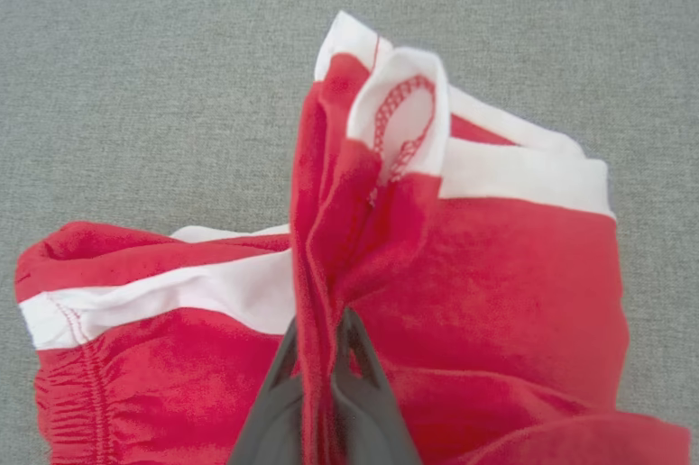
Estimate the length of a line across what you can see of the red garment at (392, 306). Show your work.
Real span ~ 19.7 cm
Opposite edges: (22, 306), (620, 306)
Span in the image = 620 - 22 = 598 px
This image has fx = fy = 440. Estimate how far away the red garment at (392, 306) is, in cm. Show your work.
Distance from the camera = focal length * real span / span in the image = 440 * 19.7 / 598 = 14.5 cm
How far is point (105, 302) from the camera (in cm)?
13.8
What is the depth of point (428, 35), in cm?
19.7
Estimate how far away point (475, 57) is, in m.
0.191
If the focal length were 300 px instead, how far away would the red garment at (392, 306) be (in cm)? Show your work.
Distance from the camera = focal length * real span / span in the image = 300 * 19.7 / 598 = 9.9 cm
